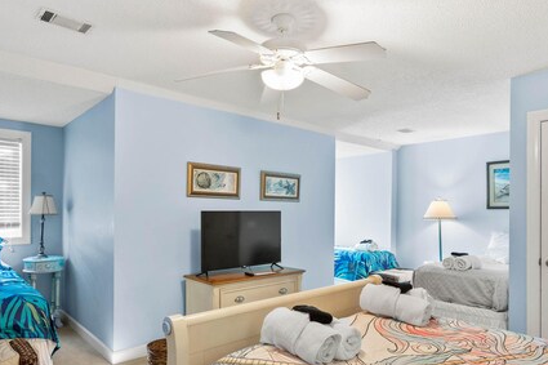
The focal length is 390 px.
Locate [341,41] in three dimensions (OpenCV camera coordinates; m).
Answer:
(0.45, -0.93, 2.67)

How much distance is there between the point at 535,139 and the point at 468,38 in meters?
1.12

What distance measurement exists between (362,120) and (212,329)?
3816 millimetres

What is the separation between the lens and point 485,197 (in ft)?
18.8

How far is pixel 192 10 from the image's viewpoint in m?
2.31

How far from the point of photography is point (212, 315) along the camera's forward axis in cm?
174

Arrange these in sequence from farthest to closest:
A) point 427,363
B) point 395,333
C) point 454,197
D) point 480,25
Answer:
point 454,197 > point 480,25 > point 395,333 > point 427,363

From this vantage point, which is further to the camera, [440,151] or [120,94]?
[440,151]

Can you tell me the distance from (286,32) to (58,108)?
2.69m

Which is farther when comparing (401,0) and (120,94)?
(120,94)

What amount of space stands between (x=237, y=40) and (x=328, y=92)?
6.45 feet

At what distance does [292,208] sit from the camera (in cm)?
474

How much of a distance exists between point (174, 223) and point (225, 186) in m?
0.68

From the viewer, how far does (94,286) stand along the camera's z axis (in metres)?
3.72

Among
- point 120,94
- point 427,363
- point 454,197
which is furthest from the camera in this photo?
point 454,197

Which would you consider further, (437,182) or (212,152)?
(437,182)

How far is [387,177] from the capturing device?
6.85 metres

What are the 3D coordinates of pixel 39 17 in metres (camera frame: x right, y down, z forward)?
(-1.41, -0.98, 2.43)

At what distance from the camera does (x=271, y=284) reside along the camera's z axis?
374 cm

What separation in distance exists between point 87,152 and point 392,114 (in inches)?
134

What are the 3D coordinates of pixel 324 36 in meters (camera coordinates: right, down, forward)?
(0.33, -0.94, 2.59)

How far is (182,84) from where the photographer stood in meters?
3.61

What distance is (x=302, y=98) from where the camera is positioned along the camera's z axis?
4.06m
